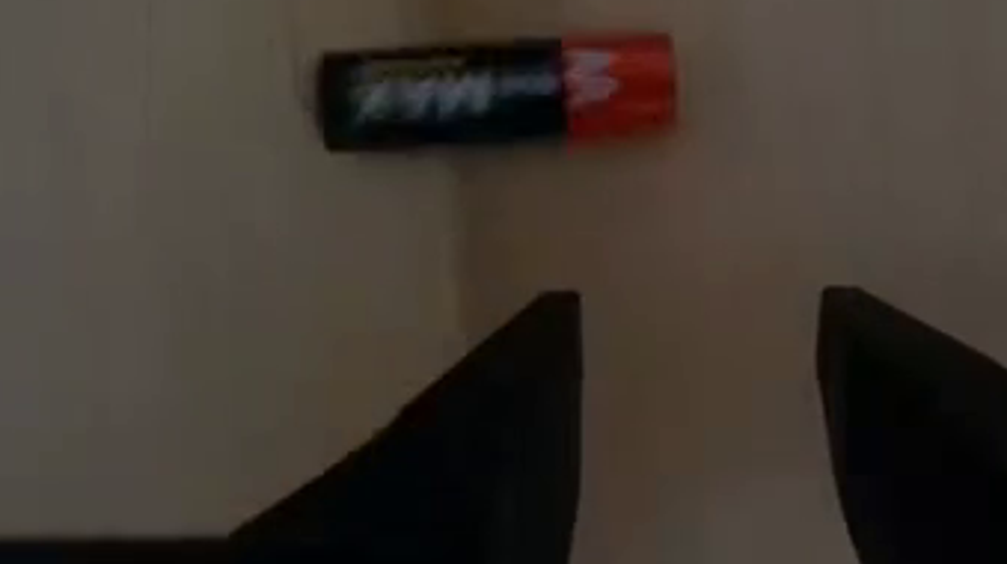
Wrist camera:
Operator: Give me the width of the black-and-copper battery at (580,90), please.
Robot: Somewhere near 1.4 centimeters.
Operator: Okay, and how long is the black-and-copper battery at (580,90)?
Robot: I'd guess 5.1 centimeters.
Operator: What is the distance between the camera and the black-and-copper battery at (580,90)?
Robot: The camera is 13.7 centimeters from the black-and-copper battery at (580,90).
